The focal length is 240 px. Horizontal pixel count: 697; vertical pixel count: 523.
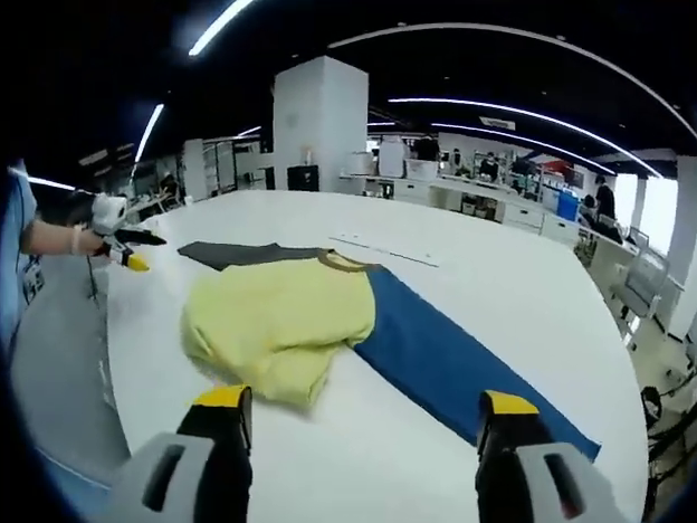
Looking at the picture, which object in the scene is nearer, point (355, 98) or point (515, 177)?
point (355, 98)

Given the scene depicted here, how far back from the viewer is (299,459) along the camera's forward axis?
136 millimetres

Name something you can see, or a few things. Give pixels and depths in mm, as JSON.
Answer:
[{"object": "blue sleeve", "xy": [450, 359], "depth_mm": 231}, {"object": "thin pale strip", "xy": [383, 250], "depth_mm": 529}]

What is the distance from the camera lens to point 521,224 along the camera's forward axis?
1.740m

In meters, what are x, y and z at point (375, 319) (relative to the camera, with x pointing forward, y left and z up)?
(0.298, -0.035, -0.075)

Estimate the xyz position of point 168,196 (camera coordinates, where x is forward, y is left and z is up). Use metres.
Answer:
(3.969, 4.007, 1.548)

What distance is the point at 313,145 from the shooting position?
2748 millimetres

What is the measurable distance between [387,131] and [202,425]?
6990 millimetres

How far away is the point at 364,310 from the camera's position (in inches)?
12.33

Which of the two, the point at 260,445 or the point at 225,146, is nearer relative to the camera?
the point at 260,445

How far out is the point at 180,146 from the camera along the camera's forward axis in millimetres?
4437

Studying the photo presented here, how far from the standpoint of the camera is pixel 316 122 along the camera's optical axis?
8.562 feet

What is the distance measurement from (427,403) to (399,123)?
6.696m

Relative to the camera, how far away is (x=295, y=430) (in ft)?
0.533

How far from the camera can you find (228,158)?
5654 millimetres

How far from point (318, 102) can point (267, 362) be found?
313.4 centimetres

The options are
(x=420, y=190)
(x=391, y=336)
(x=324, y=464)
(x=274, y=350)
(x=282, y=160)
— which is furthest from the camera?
(x=282, y=160)

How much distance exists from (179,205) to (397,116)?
570.9cm
